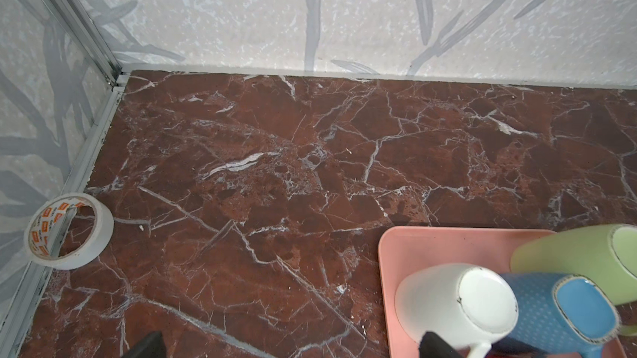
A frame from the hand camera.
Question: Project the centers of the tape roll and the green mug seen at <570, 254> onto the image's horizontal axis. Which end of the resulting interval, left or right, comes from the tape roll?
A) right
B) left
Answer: B

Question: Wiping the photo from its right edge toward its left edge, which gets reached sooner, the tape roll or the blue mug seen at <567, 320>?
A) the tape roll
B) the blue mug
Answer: B

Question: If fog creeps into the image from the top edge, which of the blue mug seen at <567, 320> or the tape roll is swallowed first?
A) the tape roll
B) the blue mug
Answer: A

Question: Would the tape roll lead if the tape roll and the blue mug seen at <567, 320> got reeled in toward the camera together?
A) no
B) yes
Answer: A

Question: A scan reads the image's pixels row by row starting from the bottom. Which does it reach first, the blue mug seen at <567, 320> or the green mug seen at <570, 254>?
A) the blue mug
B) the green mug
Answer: A

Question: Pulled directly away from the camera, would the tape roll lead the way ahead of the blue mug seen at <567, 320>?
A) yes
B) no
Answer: A

